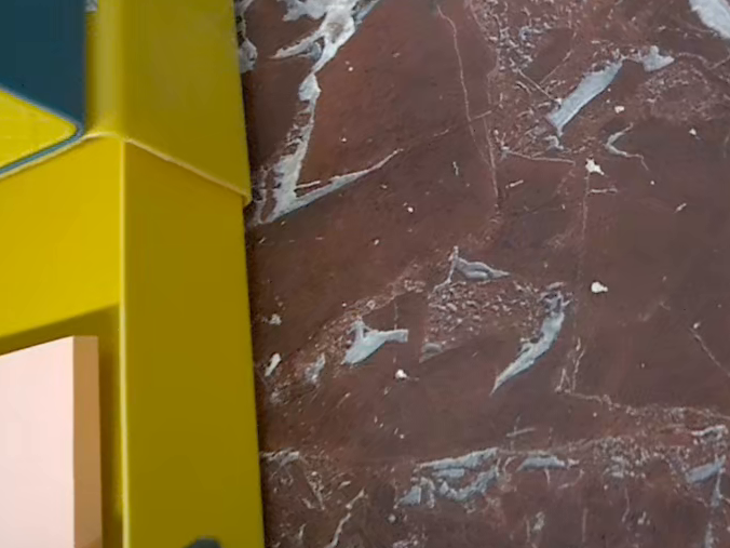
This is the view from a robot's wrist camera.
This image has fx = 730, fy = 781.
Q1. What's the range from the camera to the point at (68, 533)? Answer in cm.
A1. 29.4 centimeters

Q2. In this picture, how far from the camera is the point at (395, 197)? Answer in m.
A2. 0.285 meters

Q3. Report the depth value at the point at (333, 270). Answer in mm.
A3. 292 millimeters

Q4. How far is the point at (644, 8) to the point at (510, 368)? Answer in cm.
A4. 13.1 centimeters

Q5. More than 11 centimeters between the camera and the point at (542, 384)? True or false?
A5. true

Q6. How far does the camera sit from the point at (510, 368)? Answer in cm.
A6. 24.9 centimeters

